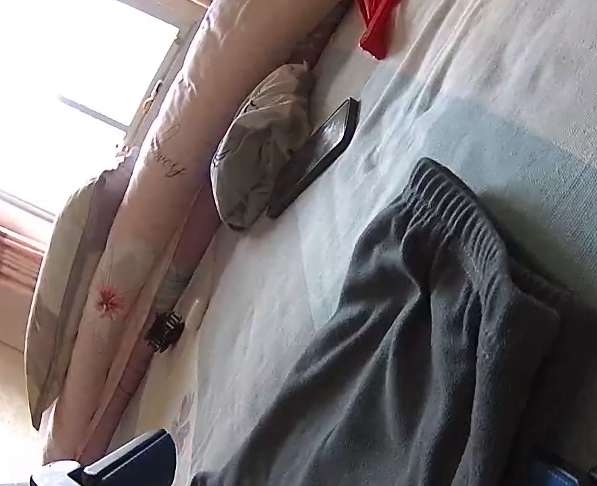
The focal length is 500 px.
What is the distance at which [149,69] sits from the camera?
2.561 m

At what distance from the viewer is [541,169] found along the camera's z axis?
182 mm

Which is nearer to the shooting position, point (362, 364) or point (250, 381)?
point (362, 364)

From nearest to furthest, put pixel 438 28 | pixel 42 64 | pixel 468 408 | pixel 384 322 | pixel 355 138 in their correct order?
pixel 468 408 → pixel 384 322 → pixel 438 28 → pixel 355 138 → pixel 42 64

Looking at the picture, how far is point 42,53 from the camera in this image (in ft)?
7.996

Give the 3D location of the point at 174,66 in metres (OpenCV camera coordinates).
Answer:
(-0.646, -0.927, 2.458)

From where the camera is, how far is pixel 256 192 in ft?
2.111

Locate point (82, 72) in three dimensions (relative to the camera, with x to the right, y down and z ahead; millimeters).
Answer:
(-1196, -977, 2521)

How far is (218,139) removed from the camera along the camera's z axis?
885 mm

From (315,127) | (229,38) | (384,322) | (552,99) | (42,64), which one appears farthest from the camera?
(42,64)

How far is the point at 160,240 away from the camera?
3.172 ft

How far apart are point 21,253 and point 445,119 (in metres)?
2.855

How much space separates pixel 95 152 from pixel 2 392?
143.7 centimetres

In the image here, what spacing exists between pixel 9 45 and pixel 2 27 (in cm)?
12.5

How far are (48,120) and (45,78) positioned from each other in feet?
0.818

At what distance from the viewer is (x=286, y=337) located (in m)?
0.370

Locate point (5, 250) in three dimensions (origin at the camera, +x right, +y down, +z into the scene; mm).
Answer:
(-1707, -18, 2586)

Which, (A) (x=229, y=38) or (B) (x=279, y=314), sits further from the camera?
(A) (x=229, y=38)

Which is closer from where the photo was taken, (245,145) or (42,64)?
(245,145)

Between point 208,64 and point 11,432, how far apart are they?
7.389 ft

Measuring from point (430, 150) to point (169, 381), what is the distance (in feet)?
2.032

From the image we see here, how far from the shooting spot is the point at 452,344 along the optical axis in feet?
0.532

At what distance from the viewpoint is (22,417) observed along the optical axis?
2303mm
